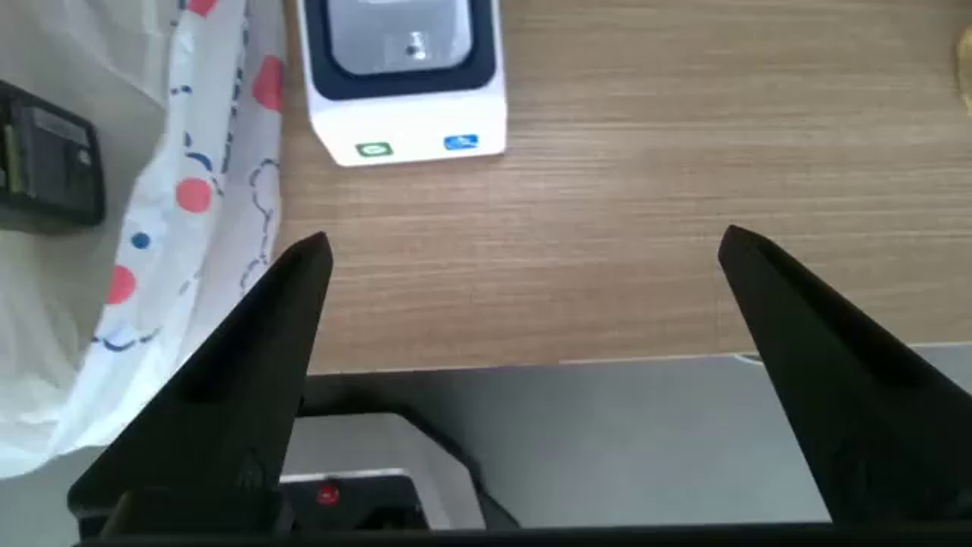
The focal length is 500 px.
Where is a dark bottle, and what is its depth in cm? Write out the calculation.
Position in the image: (44, 160)
Opposite edges: (53, 104), (53, 233)
Apparent size = 233 - 104 = 129 px
Real size ≈ 6.6 cm
Distance from the camera = focal length · real size / apparent size = 500 · 6.6 / 129 = 25.6 cm
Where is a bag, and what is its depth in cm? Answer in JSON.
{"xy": [181, 228], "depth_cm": 19.1}
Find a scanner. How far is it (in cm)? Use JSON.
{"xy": [404, 69], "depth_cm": 23.0}
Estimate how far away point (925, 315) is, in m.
0.284
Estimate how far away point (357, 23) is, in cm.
22.9
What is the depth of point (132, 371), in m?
0.187
